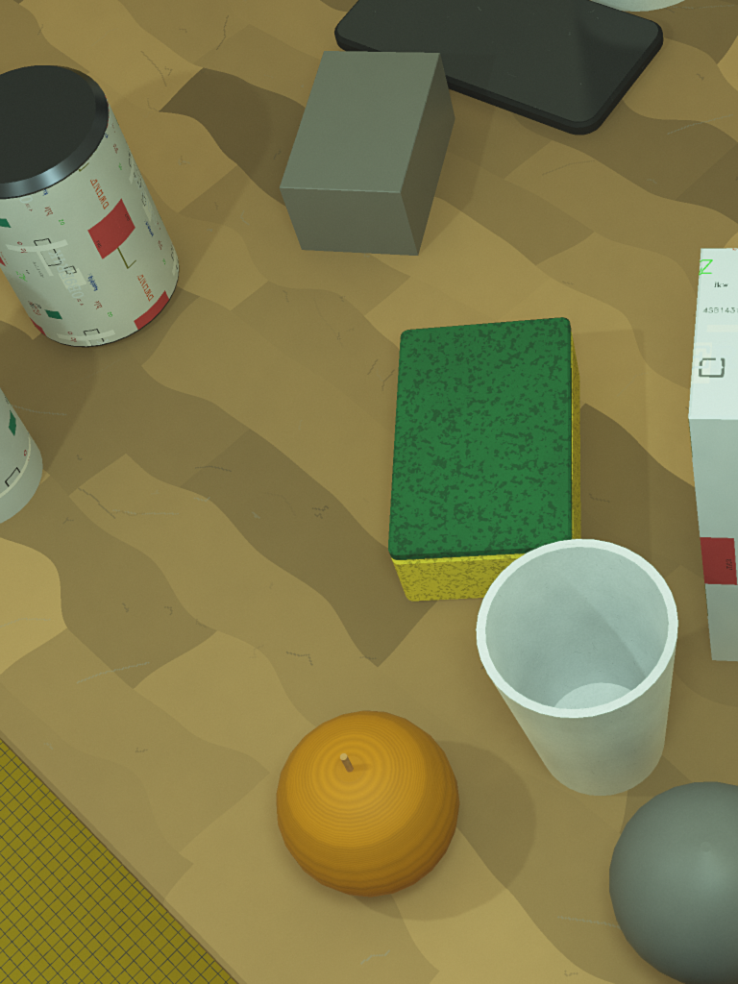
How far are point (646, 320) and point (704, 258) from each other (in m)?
0.19

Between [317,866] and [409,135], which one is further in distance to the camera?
[409,135]

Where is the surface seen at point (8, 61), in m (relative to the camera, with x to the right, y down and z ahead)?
(-0.188, -0.224, 0.936)

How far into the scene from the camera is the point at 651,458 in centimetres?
72.8

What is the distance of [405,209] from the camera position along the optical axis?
78.3cm

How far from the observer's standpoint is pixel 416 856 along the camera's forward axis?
616 millimetres

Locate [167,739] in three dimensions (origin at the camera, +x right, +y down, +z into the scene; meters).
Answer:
(-0.079, 0.097, 0.704)

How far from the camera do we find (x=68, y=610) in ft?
2.45

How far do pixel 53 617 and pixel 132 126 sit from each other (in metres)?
0.28

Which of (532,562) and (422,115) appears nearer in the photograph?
(532,562)

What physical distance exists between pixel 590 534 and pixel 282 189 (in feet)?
0.69

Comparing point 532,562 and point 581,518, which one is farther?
point 581,518

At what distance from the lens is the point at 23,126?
0.74 meters

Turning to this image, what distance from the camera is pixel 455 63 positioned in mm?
857

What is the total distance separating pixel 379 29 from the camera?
0.88 meters

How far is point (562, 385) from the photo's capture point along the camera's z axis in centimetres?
70.7

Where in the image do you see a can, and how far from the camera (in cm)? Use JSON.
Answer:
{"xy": [77, 212], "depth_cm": 74.6}

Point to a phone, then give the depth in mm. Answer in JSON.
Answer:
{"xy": [517, 51], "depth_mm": 854}

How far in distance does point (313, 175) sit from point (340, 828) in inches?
12.22
